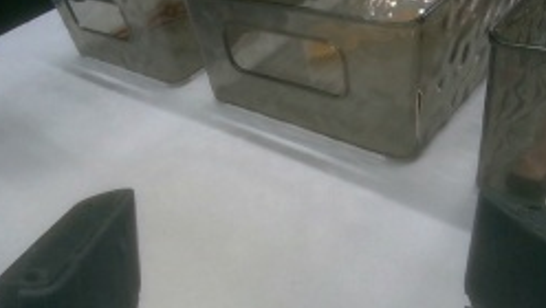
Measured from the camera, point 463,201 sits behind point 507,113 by 3.1 centimetres.
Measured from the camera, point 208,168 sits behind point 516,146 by 8.0 centimetres.
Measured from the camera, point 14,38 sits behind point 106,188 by 22.0 centimetres.
